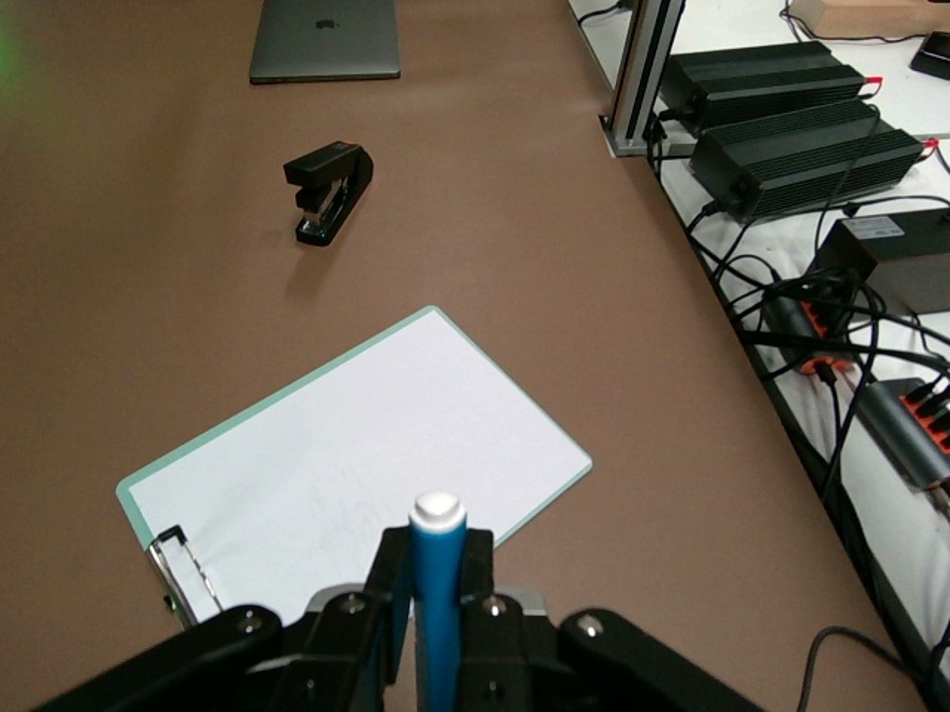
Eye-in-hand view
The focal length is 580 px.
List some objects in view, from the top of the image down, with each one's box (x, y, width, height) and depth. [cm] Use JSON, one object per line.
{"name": "gray laptop", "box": [249, 0, 152, 85], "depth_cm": 86.2}
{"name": "black stapler", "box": [284, 141, 89, 105], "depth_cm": 59.1}
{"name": "dark gray box", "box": [809, 208, 141, 105], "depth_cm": 53.2}
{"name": "clipboard with white paper", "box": [117, 307, 475, 317], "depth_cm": 44.0}

